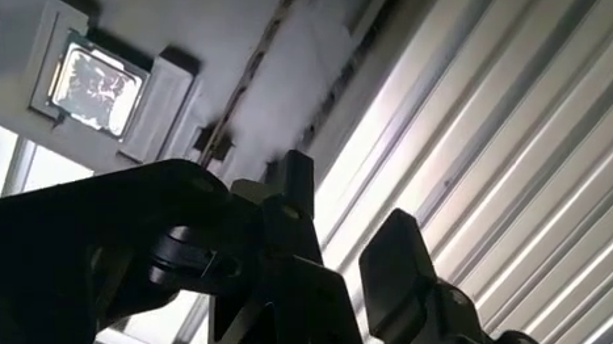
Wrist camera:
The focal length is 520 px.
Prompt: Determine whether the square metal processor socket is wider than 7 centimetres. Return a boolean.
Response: false

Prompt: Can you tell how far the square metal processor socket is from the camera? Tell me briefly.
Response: It's roughly 22.7 centimetres from the lens.

